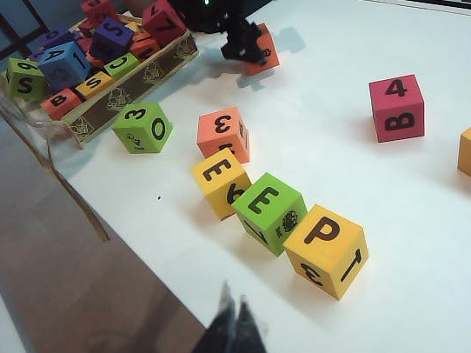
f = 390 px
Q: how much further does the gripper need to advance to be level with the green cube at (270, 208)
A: Approximately 9.0 inches.
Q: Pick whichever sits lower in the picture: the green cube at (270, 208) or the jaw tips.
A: The jaw tips.
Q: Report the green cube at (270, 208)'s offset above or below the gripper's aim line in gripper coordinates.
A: 6.1 inches down.
